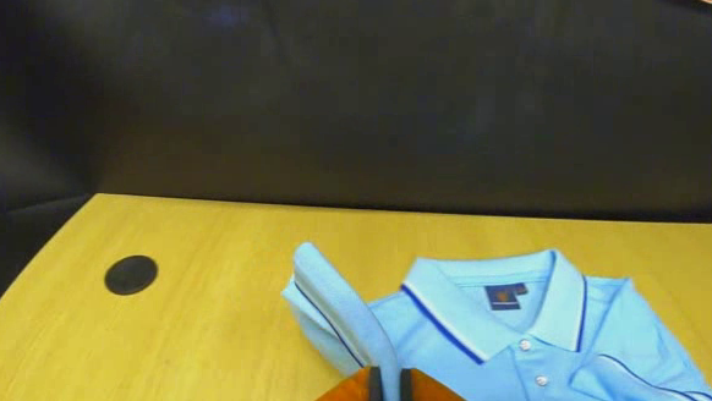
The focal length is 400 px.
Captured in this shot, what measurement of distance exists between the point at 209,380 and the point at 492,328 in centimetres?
21.8

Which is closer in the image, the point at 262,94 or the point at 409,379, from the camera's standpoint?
the point at 409,379

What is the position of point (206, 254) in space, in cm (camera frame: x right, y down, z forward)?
(-14.0, 5.6, 34.3)

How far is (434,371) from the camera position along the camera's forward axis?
0.254m

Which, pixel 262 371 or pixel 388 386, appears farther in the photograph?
pixel 262 371

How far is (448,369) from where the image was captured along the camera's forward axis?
25.4 centimetres

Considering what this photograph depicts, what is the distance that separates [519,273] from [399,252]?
4.64 inches

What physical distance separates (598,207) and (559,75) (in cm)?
19.8

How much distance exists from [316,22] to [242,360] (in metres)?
0.304

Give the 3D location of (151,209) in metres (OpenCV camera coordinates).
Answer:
(-0.234, 0.010, 0.403)

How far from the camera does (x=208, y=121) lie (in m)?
0.358

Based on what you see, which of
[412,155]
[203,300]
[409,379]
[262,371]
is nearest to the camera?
[409,379]

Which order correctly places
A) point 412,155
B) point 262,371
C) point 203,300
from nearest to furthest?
point 262,371 < point 203,300 < point 412,155

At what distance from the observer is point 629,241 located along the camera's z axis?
37.1 cm

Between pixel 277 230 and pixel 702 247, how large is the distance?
517 mm

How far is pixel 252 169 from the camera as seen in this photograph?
392mm

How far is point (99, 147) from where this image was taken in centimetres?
37.4

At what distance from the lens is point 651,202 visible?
397mm

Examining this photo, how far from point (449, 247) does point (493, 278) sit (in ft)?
0.181

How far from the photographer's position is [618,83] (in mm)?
312

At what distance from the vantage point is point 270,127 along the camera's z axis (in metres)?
0.362

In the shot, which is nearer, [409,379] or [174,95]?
[409,379]

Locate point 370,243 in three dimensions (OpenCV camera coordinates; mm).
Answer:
(13, 47, 368)
